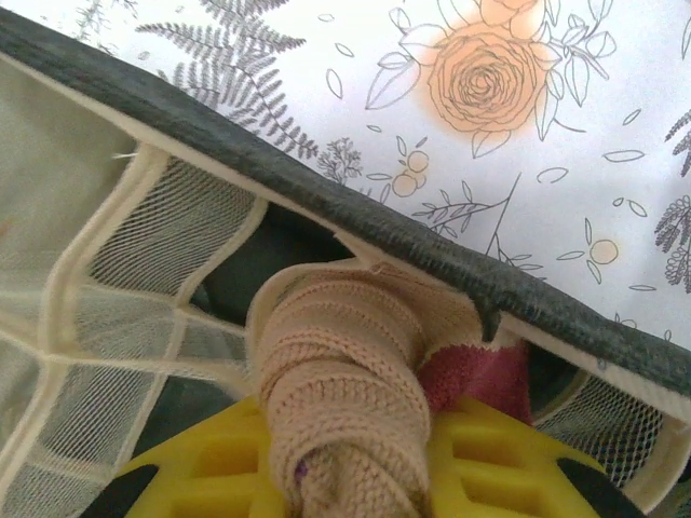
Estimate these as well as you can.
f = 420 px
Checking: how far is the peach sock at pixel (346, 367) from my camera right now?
About 6.7 centimeters from the camera.
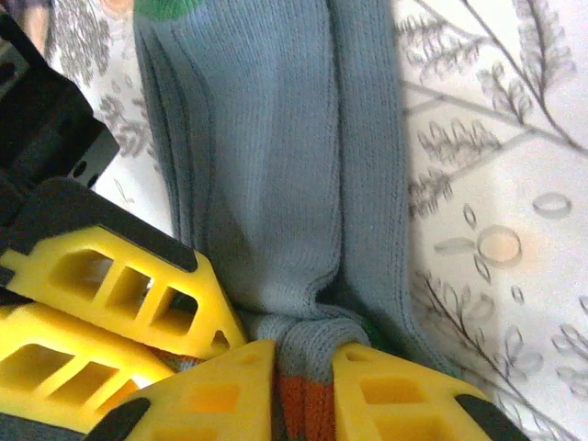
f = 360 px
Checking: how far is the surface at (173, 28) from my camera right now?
About 11.9 centimeters from the camera.
